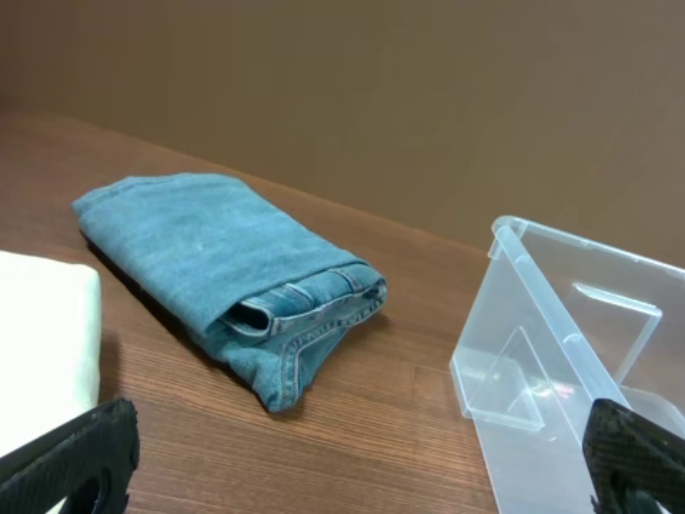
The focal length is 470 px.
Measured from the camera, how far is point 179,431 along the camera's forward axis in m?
0.28

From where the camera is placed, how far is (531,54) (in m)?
0.52

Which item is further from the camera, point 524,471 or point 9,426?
point 524,471

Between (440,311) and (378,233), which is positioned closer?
(440,311)

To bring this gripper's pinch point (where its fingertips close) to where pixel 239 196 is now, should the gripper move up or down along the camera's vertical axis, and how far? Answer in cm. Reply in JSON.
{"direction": "up", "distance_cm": 9.5}

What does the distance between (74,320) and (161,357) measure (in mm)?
76

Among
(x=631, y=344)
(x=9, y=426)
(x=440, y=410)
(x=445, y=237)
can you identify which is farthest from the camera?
(x=445, y=237)

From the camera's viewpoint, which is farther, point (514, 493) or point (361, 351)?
point (361, 351)

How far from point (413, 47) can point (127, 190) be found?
0.34 metres

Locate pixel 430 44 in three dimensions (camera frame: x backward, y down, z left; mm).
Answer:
(-520, -240, -100)

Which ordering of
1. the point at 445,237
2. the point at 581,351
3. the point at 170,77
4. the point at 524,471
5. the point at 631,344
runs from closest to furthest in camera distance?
the point at 581,351 < the point at 524,471 < the point at 631,344 < the point at 170,77 < the point at 445,237

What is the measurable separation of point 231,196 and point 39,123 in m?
0.28

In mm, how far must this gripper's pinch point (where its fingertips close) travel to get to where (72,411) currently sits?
178

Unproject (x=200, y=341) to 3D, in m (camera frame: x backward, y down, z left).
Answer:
(-0.318, 0.057, 0.096)

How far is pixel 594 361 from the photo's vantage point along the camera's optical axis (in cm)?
21.5

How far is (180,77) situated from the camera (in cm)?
56.1

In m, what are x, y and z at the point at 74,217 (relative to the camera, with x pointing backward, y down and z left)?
(-0.423, -0.035, 0.238)

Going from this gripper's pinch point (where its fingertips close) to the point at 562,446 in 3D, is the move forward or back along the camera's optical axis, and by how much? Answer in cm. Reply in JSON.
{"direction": "forward", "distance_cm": 13.6}

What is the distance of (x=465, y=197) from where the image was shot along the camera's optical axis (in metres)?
0.61

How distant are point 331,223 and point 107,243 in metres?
0.27

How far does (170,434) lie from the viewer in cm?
27.2

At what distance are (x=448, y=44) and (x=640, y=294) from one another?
0.33 metres

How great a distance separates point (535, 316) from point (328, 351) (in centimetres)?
16.2

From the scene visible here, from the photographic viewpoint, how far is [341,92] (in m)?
0.55

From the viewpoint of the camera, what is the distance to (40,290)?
0.26 meters

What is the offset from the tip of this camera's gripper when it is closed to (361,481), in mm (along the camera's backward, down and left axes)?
(-186, 103, -8)

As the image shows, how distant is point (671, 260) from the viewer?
2.061 ft
